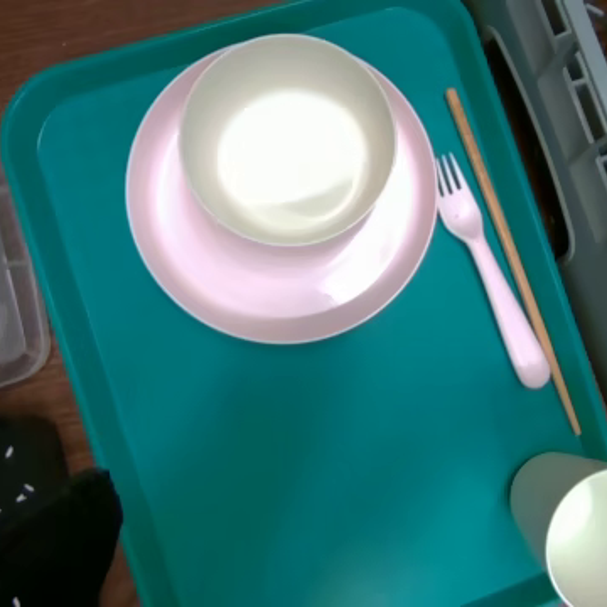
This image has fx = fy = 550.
Operator: With the gripper at the image centre, which of its sides is more likely to bump the cup, left or right?
Robot: right
Operator: Swiping the cup away from the gripper: left or right, from the camera's view?
Robot: right
